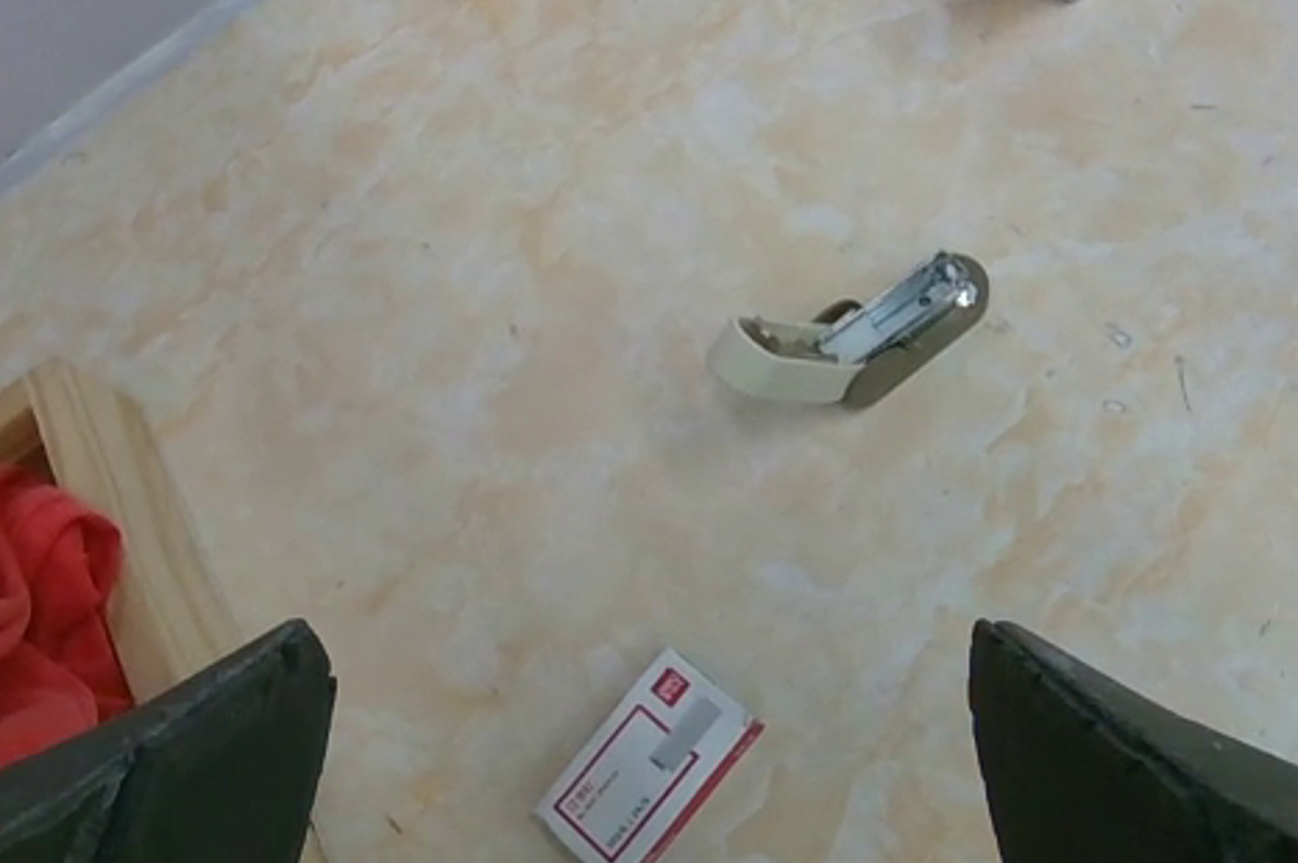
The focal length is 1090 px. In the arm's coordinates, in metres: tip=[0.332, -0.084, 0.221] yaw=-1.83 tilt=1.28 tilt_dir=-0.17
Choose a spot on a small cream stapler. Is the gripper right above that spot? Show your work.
Small cream stapler: at (856, 349)
Spot straight below the gripper: (865, 820)
Offset right in the image: about 0.011 m
Offset up in the image: about 0.145 m
Image right, in the arm's axes = (cos(yaw), sin(yaw)) = (cos(-1.83), sin(-1.83)) = (-0.256, -0.967)
Image up, in the arm's axes = (-sin(yaw), cos(yaw)) = (0.967, -0.256)
Move = offset right * image right + offset up * image up = 0.011 * (-0.256, -0.967) + 0.145 * (0.967, -0.256) = (0.137, -0.048) m
Target = tip + move = (0.332, -0.084) + (0.137, -0.048) = (0.469, -0.132) m
Length of the move = sqrt(0.137^2 + (-0.048)^2) = 0.145 m
Lined up (within 0.02 m)? 0.145 >= 0.02, so no
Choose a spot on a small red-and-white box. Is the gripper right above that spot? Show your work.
Small red-and-white box: at (675, 733)
Spot straight below the gripper: (865, 820)
Offset right in the image: about -0.055 m
Offset up in the image: about 0.027 m
Image right, in the arm's axes = (cos(yaw), sin(yaw)) = (cos(-1.83), sin(-1.83)) = (-0.256, -0.967)
Image up, in the arm's axes = (-sin(yaw), cos(yaw)) = (0.967, -0.256)
Move = offset right * image right + offset up * image up = -0.055 * (-0.256, -0.967) + 0.027 * (0.967, -0.256) = (0.040, 0.046) m
Target = tip + move = (0.332, -0.084) + (0.040, 0.046) = (0.372, -0.038) m
Length of the move = sqrt(0.040^2 + 0.046^2) = 0.061 m
Lined up (within 0.02 m)? 0.061 >= 0.02, so no
